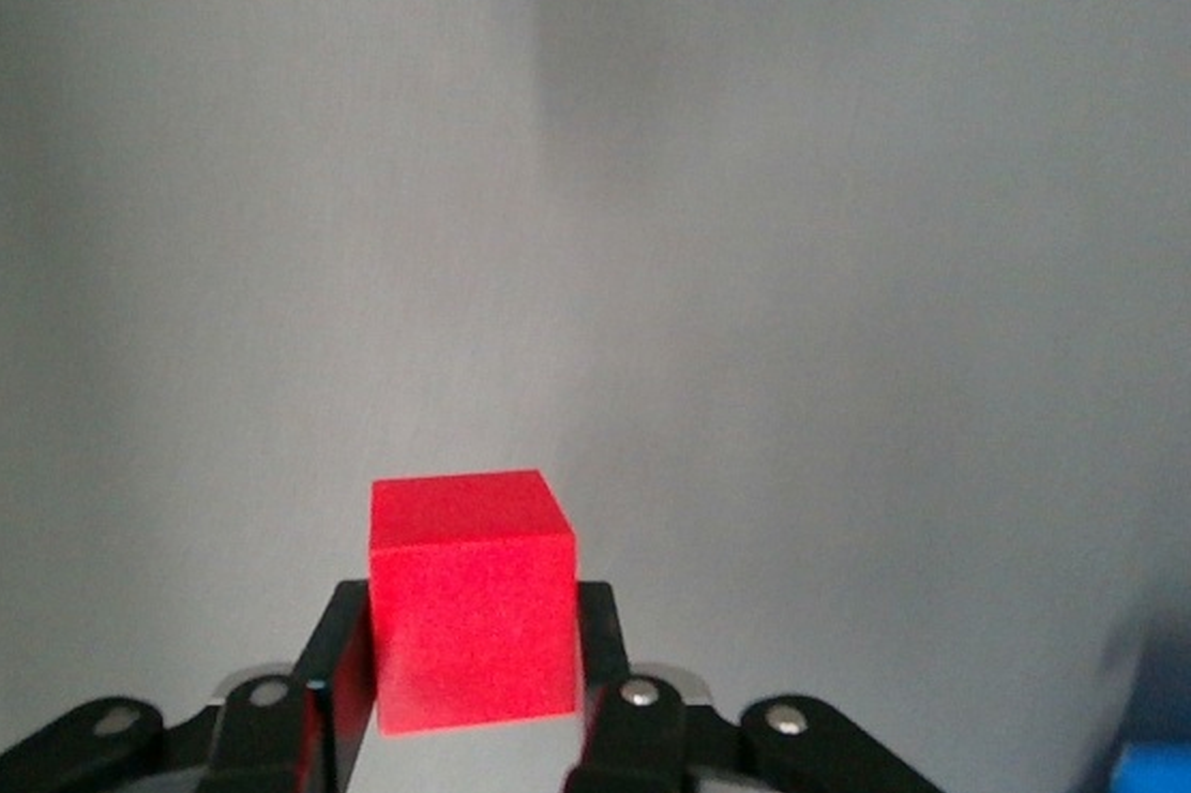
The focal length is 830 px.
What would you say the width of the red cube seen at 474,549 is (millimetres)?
About 35 millimetres, judging by the image.
